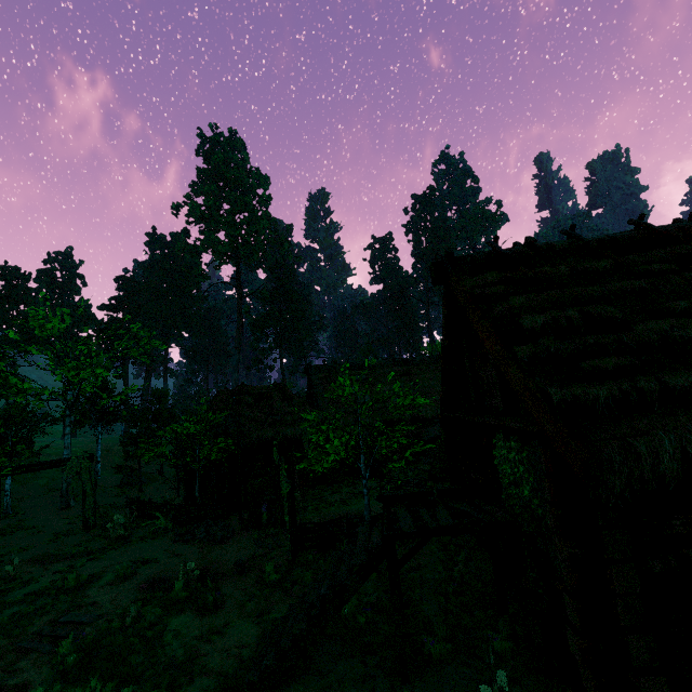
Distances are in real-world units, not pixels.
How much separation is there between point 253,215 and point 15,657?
191 ft

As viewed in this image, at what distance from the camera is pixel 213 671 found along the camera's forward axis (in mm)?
6176

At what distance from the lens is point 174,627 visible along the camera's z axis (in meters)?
7.54

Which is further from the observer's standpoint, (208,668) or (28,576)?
(28,576)

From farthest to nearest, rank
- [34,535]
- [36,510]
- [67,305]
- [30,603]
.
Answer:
[67,305], [36,510], [34,535], [30,603]

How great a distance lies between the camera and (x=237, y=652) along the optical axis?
6543 mm

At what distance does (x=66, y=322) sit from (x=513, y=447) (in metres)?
30.3

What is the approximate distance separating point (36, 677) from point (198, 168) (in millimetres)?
61736

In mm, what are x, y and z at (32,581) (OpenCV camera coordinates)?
(-10255, 7705, 11336)

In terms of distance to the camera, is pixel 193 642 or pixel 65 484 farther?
pixel 65 484

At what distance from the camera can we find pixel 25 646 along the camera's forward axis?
7.62 metres

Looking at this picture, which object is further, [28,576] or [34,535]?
[34,535]

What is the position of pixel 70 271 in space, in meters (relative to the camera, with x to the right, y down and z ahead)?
(-45.13, -12.15, 56.75)

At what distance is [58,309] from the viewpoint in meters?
24.9

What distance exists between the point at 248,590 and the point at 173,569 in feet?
11.4

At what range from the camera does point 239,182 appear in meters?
59.6

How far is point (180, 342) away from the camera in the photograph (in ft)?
217

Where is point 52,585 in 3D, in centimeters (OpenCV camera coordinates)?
(-912, 744, 1075)

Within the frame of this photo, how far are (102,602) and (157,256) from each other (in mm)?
63852

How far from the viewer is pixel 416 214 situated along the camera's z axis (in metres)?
66.8

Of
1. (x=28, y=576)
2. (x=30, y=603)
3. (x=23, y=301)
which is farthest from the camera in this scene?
(x=23, y=301)

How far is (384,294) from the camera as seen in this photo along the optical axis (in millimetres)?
69688

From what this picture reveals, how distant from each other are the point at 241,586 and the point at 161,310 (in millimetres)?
60566
